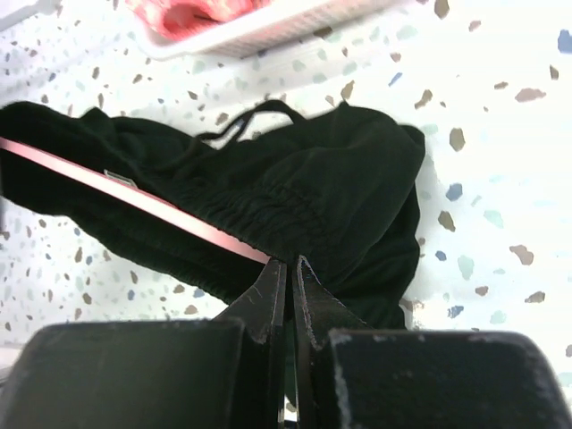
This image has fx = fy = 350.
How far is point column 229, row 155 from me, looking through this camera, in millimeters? 380 mm
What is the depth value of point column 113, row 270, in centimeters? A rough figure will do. 50 cm
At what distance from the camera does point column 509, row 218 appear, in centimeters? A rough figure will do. 29 cm
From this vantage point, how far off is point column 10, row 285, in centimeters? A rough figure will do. 62 cm
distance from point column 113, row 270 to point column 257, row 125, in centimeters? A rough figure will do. 30 cm
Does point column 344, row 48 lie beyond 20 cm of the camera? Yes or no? yes
